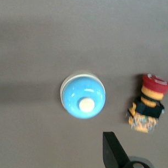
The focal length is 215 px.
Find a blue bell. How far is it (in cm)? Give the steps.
Pixel: (83, 95)
Opposite edges: (79, 72), (86, 118)
Size in the image = √((86 - 79)² + (118 - 72)²) = 47 px
Real size ≈ 6.2 cm
Depth = focal length × real size / size in the image = 215 × 6.2 / 47 = 28.4 cm
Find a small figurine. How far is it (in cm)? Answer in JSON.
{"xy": [147, 104], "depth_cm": 29.6}
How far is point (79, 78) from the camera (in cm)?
29.2
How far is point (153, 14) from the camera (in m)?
0.29
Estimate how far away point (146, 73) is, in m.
0.31
